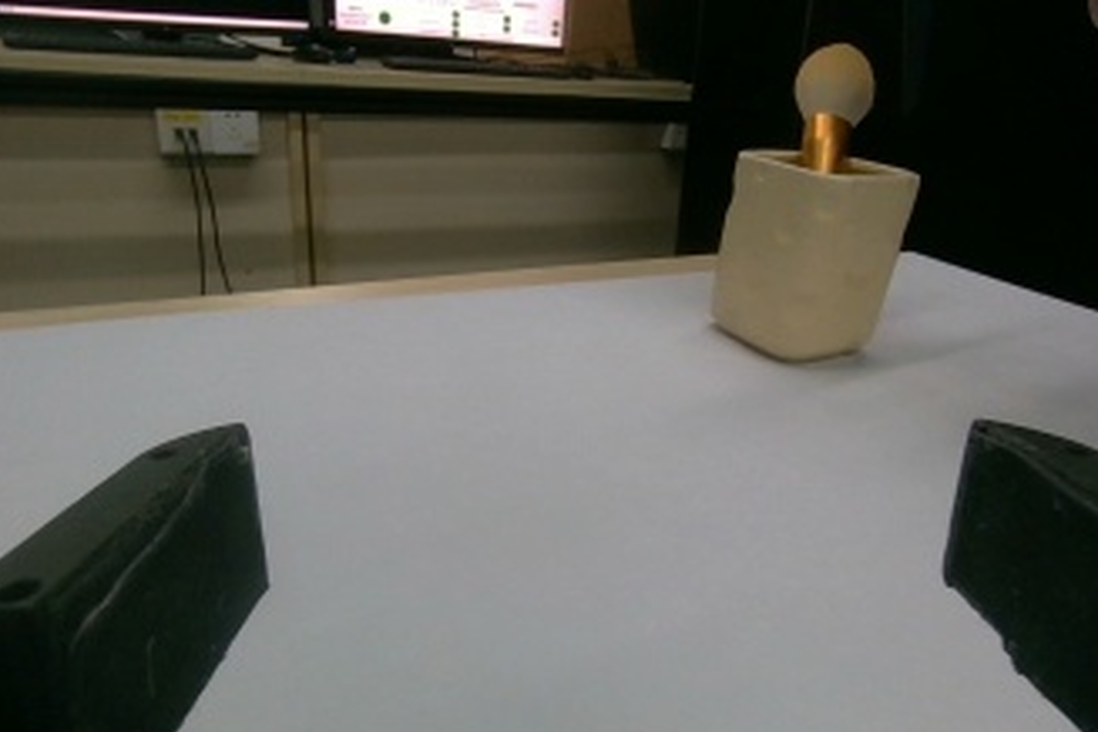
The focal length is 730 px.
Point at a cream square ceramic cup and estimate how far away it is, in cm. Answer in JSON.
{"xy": [814, 226], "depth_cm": 38.8}
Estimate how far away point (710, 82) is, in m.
1.403
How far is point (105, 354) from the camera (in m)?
0.372
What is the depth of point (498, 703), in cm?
19.9
